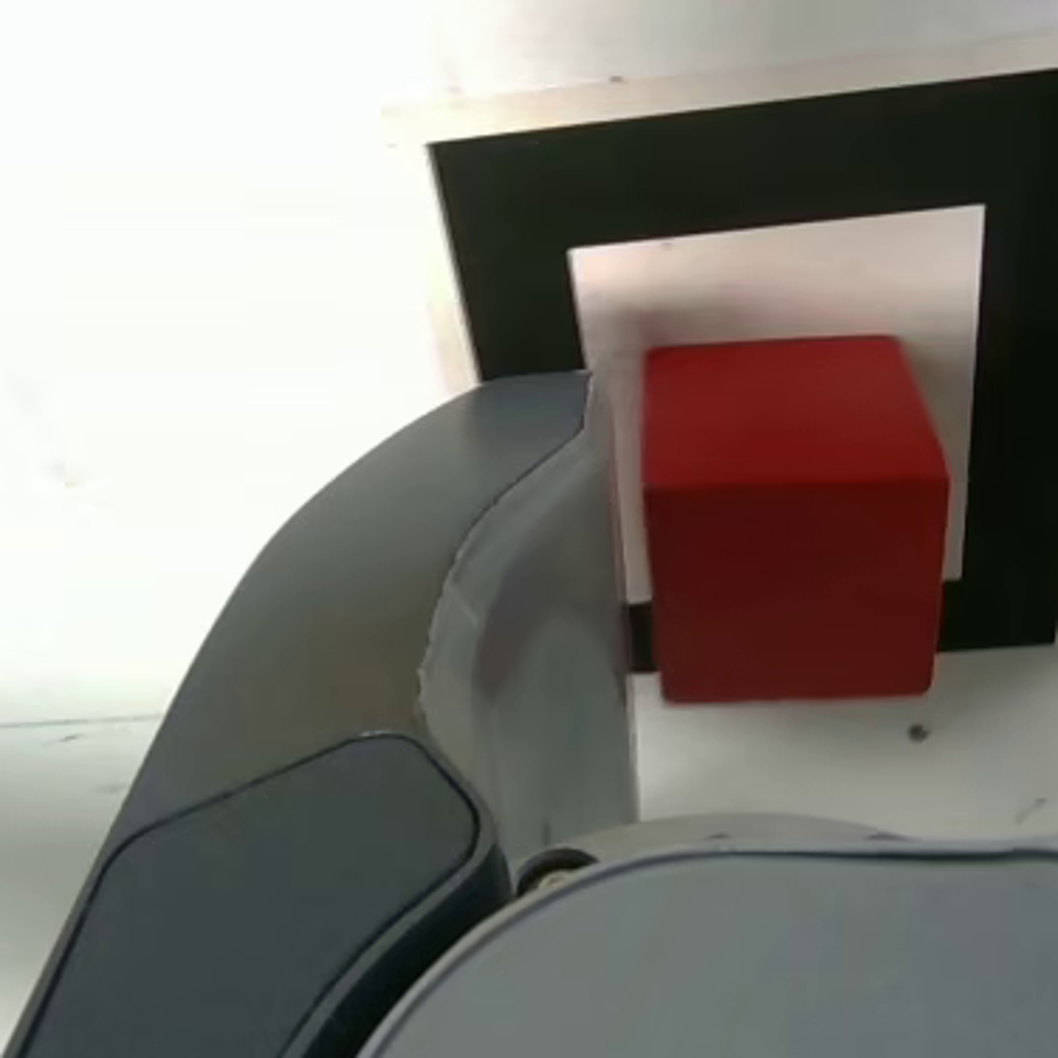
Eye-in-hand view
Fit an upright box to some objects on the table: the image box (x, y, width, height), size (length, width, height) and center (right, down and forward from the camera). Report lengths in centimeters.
1. red cube: [643, 336, 308, 367]; [3.9, 3.7, 4.2]; [3.8, -0.4, 16.4] cm

